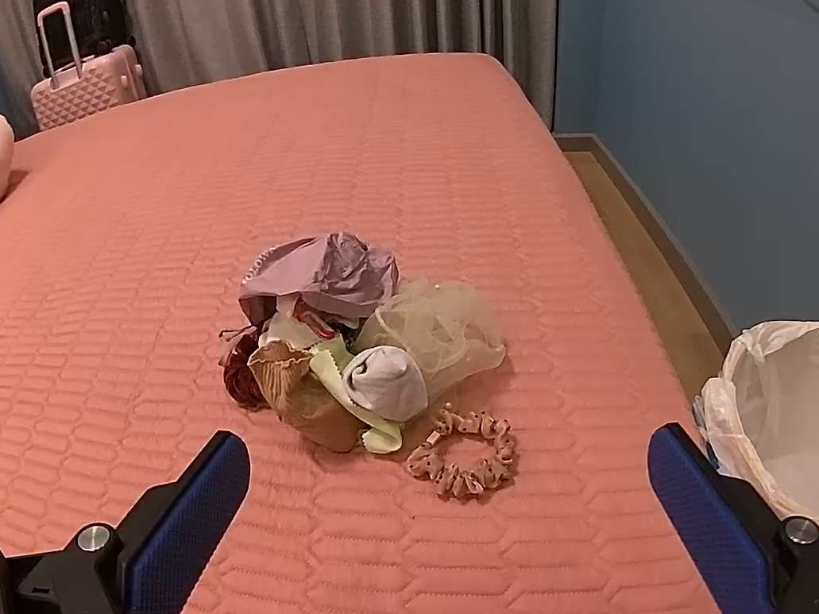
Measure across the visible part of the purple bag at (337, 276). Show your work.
Real size: about 12.6 cm
Edges: (242, 283), (397, 272)
Size in pixels = sqrt((397 - 242)^2 + (283 - 272)^2) = 155 px
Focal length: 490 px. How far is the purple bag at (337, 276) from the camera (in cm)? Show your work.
Distance from the camera = focal length * real size / size in pixels = 490 * 12.6 / 155 = 39.8 cm
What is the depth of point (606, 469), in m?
0.338
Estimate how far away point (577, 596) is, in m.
0.265
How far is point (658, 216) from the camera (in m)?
1.339
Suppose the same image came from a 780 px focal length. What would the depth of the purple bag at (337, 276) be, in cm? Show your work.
Distance from the camera = focal length * real size / size in pixels = 780 * 12.6 / 155 = 63.4 cm
